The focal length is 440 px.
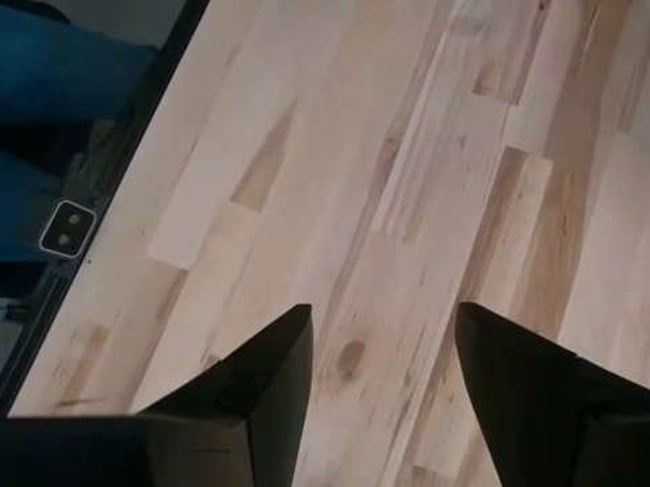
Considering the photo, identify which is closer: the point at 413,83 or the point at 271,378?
the point at 271,378

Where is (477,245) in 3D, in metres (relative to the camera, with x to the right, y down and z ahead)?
(0.130, 0.002, 0.370)

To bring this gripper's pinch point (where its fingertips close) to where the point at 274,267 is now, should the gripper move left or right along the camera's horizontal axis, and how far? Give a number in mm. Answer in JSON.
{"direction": "left", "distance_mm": 59}

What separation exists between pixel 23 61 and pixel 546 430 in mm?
876

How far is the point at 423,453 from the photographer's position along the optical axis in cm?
34.0

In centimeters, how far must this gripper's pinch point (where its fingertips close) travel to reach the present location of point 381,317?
26.2

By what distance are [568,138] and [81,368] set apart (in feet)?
1.534

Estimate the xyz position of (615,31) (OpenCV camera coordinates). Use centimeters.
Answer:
(27.3, -19.9, 39.7)

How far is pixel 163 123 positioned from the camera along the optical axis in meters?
0.421

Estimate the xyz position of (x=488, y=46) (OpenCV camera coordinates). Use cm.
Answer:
(15.4, -18.6, 40.6)

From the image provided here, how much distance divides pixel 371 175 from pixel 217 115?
0.156 meters

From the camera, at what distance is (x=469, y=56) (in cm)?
40.6

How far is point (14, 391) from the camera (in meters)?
0.382

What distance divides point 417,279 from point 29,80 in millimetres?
710

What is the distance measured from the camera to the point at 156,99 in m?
0.427

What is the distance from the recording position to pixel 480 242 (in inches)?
14.57

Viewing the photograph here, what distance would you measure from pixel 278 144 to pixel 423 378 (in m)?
0.240

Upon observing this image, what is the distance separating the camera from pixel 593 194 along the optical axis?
1.210 ft

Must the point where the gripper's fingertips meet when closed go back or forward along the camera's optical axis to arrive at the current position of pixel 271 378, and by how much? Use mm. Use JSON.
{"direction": "back", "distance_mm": 41}

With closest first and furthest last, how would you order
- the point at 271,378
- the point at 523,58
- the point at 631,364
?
1. the point at 271,378
2. the point at 631,364
3. the point at 523,58

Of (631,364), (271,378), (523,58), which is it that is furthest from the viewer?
(523,58)

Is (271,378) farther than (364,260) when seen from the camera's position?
No

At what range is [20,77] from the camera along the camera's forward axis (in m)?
0.714

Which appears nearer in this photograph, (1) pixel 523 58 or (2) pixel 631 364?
(2) pixel 631 364

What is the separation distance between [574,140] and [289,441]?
39.9 cm

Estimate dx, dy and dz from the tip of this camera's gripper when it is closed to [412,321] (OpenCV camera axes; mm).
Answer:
(57, 45, 254)

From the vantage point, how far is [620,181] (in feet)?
1.209
